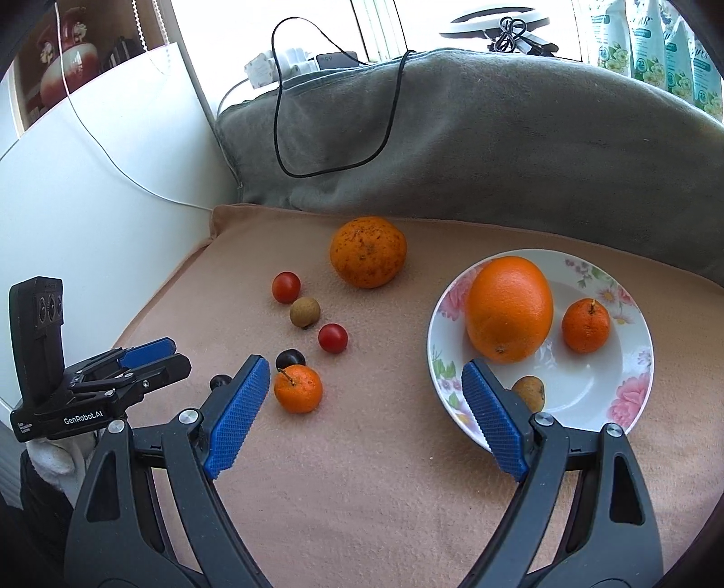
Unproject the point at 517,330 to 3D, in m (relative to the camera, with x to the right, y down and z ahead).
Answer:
(0.090, 0.027, 0.145)

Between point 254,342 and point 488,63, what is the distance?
336mm

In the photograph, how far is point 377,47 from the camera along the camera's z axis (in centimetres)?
71.3

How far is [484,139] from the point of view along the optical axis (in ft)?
0.649

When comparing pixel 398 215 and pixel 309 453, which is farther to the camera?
pixel 398 215

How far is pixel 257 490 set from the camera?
0.491 ft

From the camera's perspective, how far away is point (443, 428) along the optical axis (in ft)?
0.533

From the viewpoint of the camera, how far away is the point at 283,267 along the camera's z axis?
13.06 inches

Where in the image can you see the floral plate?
(634, 380)

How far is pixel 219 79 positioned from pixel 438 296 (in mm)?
507

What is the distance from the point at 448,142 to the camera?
21.5 cm

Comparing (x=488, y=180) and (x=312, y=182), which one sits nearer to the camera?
(x=488, y=180)

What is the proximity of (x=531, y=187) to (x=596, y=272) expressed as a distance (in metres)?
0.097

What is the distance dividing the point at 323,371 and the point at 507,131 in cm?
25.2

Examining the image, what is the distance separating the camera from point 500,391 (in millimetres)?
86

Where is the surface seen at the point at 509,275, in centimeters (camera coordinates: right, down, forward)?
(9.2, -0.6, 16.0)

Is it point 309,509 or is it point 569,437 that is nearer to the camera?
point 569,437

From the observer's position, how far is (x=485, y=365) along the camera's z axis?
10.4cm
